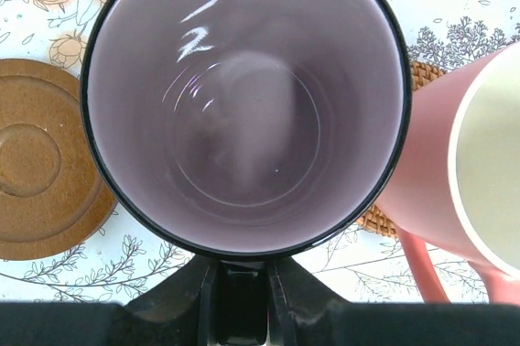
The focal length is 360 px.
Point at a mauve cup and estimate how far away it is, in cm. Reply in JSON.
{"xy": [246, 92], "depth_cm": 13.7}
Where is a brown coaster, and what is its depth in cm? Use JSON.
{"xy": [33, 195], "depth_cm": 19.6}
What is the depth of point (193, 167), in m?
0.138
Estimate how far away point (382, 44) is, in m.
0.095
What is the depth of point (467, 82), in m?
0.109
